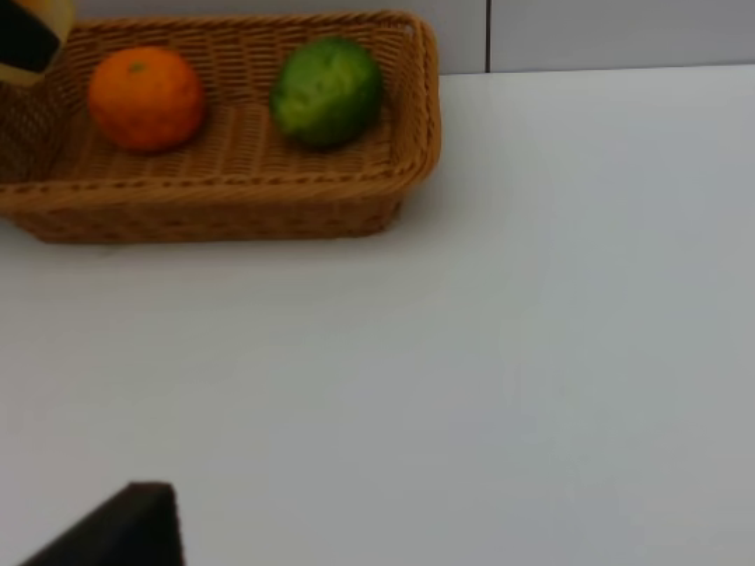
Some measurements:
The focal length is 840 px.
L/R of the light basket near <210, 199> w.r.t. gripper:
left
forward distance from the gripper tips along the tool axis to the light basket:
14.6 in
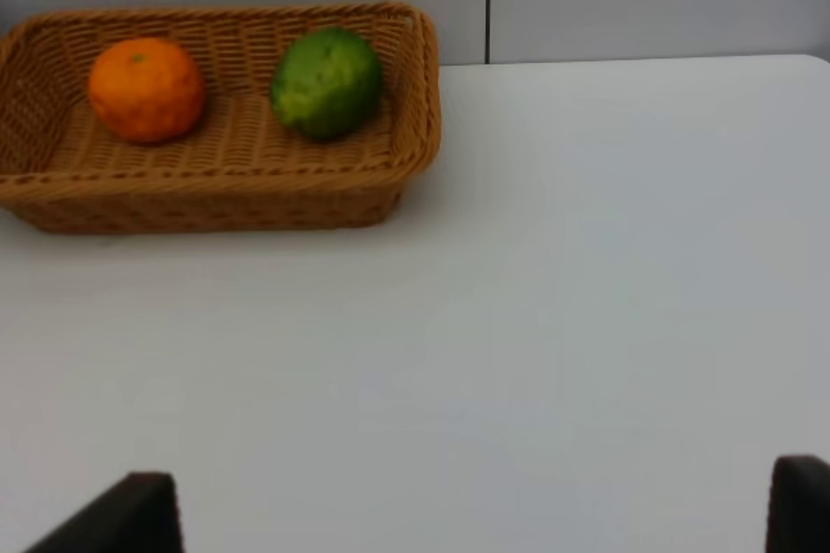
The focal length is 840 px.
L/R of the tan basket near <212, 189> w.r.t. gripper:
left
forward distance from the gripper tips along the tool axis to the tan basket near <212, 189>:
14.6 in
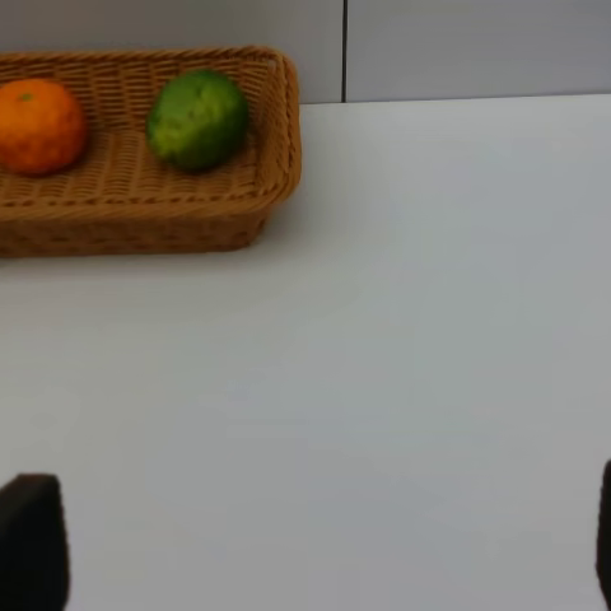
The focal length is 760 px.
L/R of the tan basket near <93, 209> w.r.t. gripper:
left
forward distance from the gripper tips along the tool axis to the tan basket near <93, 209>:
14.6 in
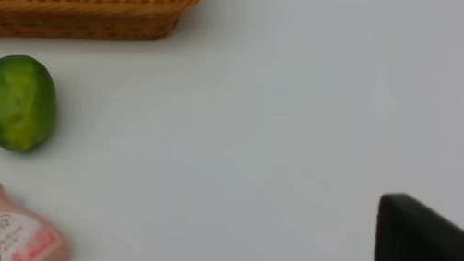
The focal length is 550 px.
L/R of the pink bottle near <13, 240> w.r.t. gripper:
left
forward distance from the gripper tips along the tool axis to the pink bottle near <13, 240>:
7.2 in
